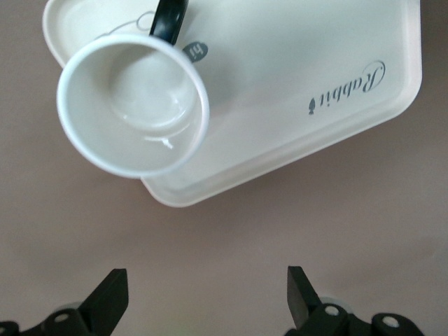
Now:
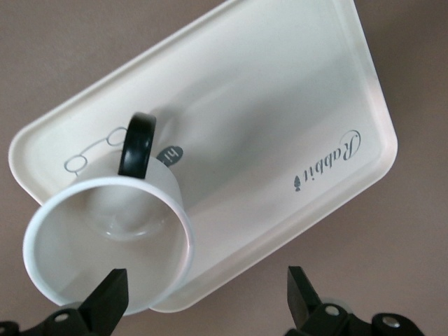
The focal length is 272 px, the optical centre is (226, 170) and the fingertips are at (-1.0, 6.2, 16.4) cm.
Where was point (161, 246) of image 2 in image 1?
[174, 135]
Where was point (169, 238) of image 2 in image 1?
[182, 129]
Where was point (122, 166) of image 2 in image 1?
[153, 31]
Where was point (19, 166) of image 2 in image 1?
[51, 31]
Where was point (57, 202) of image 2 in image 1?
[85, 54]
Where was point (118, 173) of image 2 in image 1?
[149, 34]
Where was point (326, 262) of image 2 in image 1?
[324, 192]
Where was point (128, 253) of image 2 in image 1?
[142, 137]
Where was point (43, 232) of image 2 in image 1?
[73, 86]
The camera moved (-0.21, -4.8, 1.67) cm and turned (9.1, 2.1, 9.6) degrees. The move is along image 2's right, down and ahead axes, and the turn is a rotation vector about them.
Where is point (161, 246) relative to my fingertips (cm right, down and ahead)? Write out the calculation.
Match in image 1: (174, 135)
Lens distortion: small
With the camera's turn undone = (174, 135) rotated by (-9.1, -2.1, -9.6) degrees = (162, 188)
Shift in y = 188 - 246 = -58 px
Pixels from centre = 188 - 170 = 18 px
Depth = (focal length · move down - pixels from centre · move ahead) / shift = (272 · (-4.8) - 18 · 1.67) / (-58) = (-1305.6 - 30.06) / (-58) = -1335.66 / (-58) = 23.0 cm
Right of the camera = (x - centre x) · depth / focal length = (161 - 226) · 23.0 / 272 = -5.5 cm
Down from the camera = (y - centre y) · depth / focal length = (246 - 170) · 23.0 / 272 = 6.4 cm
From the fingertips = (right, down, depth) - fingertips = (-5.5, 6.4, 23.0) - (-1.0, 6.2, 16.4) = (-4.5, 0.2, 6.6) cm
If I closed now, would that point be between the fingertips? no
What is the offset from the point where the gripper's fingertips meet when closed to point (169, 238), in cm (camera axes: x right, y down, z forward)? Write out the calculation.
Match in image 1: (182, 129)
Lens distortion: small
With the camera's turn undone = (182, 129) rotated by (-9.1, -2.1, -9.6) degrees = (170, 181)
Shift in y = 181 - 238 = -57 px
Pixels from centre = 181 - 170 = 11 px
Depth = (focal length · move down - pixels from centre · move ahead) / shift = (272 · (-4.8) - 11 · 1.67) / (-57) = (-1305.6 - 18.37) / (-57) = -1323.97 / (-57) = 23.2 cm
Right of the camera = (x - centre x) · depth / focal length = (169 - 226) · 23.2 / 272 = -4.9 cm
Down from the camera = (y - centre y) · depth / focal length = (238 - 170) · 23.2 / 272 = 5.8 cm
From the fingertips = (right, down, depth) - fingertips = (-4.9, 5.8, 23.2) - (-1.0, 6.2, 16.4) = (-3.9, -0.4, 6.8) cm
If I closed now, would that point be between the fingertips? no
